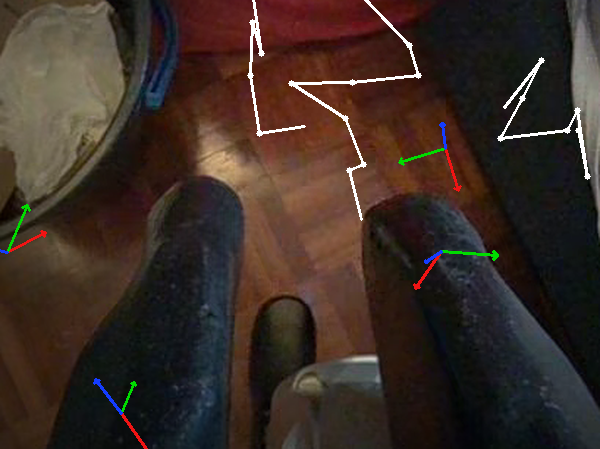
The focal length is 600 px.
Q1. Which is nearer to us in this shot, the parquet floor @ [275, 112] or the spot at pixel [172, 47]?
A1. the spot at pixel [172, 47]

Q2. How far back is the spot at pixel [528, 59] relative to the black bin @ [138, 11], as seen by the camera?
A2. approx. 4.7 inches

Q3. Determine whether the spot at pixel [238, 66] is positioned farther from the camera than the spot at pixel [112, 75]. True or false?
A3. true

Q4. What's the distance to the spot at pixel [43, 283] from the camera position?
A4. approx. 25.0 inches

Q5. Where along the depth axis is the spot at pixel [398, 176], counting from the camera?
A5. approx. 26.9 inches

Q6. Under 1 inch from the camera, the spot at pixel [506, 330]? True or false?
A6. false

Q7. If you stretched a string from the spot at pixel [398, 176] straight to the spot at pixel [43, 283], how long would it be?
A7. approx. 16.2 inches

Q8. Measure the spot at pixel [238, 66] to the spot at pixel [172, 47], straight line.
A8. approx. 10.0 inches

